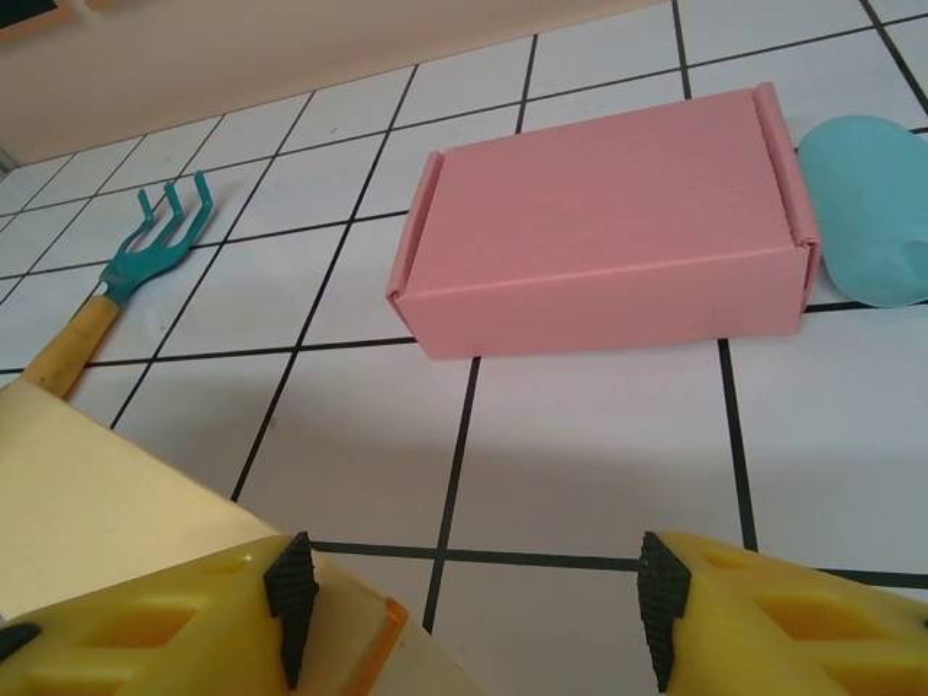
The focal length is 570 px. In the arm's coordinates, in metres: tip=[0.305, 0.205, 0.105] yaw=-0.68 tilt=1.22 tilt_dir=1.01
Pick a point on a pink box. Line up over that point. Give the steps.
Pink box: at (656, 225)
Where the gripper would land: (582, 693)
Offset right in the image ~ 0.055 m
Offset up in the image ~ 0.137 m
Image right, in the arm's axes = (cos(yaw), sin(yaw)) = (cos(-0.68), sin(-0.68)) = (0.778, -0.629)
Image up, in the arm's axes = (-sin(yaw), cos(yaw)) = (0.629, 0.778)
Move = offset right * image right + offset up * image up = 0.055 * (0.778, -0.629) + 0.137 * (0.629, 0.778) = (0.129, 0.072) m
New position = tip + move = (0.305, 0.205) + (0.129, 0.072) = (0.434, 0.277) m
Distance to move = sqrt(0.129**2 + 0.072**2) = 0.148 m
Lined up before moving (within 0.02 m)? 0.148 >= 0.02, so no
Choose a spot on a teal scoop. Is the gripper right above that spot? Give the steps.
Teal scoop: at (864, 166)
Where the gripper would land: (582, 693)
Offset right in the image ~ 0.143 m
Offset up in the image ~ 0.173 m
Image right, in the arm's axes = (cos(yaw), sin(yaw)) = (cos(-0.68), sin(-0.68)) = (0.778, -0.629)
Image up, in the arm's axes = (-sin(yaw), cos(yaw)) = (0.629, 0.778)
Move = offset right * image right + offset up * image up = 0.143 * (0.778, -0.629) + 0.173 * (0.629, 0.778) = (0.220, 0.045) m
New position = tip + move = (0.305, 0.205) + (0.220, 0.045) = (0.525, 0.250) m
Distance to move = sqrt(0.220**2 + 0.045**2) = 0.225 m
Lined up (within 0.02 m)? 0.225 >= 0.02, so no
